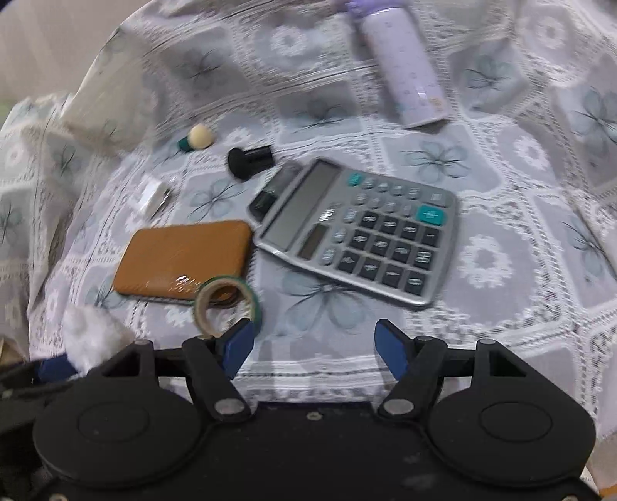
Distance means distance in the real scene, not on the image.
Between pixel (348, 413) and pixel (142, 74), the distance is 48.0 cm.
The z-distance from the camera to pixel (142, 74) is 31.3 cm.
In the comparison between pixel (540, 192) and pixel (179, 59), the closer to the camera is pixel (540, 192).
